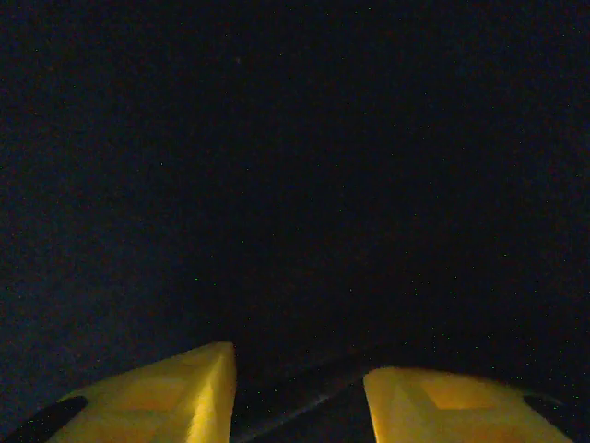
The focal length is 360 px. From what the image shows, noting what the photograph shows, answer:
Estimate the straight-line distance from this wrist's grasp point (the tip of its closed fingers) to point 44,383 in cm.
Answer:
8.9

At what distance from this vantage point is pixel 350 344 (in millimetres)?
92

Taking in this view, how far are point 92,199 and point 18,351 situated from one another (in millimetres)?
68

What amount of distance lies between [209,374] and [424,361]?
0.148 feet

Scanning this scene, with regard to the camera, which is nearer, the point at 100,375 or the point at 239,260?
the point at 239,260

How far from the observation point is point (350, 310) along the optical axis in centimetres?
8.7

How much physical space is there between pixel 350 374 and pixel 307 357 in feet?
0.040

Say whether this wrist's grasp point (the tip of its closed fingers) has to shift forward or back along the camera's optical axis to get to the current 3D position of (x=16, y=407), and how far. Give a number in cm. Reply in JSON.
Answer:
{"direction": "forward", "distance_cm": 3.1}

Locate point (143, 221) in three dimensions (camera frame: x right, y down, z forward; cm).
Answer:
(-3.5, -0.1, 8.2)

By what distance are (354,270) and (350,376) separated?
0.105ft

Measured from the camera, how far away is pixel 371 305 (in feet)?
0.281

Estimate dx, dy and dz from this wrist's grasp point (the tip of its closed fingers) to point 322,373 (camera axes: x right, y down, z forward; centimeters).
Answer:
(0.5, 0.5, 0.3)

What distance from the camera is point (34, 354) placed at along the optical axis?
0.366 ft

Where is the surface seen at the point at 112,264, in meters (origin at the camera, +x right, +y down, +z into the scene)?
(-0.046, 0.010, 0.090)

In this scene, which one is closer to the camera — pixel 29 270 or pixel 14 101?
pixel 14 101

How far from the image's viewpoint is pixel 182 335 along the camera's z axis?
0.099 metres

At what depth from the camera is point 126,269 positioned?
0.090 meters

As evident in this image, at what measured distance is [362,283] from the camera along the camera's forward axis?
8.3cm

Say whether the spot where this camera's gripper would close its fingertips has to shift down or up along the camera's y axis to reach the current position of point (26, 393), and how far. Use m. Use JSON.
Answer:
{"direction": "down", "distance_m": 0.022}

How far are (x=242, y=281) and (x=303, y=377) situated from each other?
0.034 m

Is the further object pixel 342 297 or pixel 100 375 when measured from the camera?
pixel 100 375

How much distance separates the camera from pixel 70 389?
117 mm

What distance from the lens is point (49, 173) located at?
0.257 feet

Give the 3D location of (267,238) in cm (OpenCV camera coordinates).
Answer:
(-0.6, 0.3, 8.0)

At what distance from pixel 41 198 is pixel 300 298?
6.5 centimetres
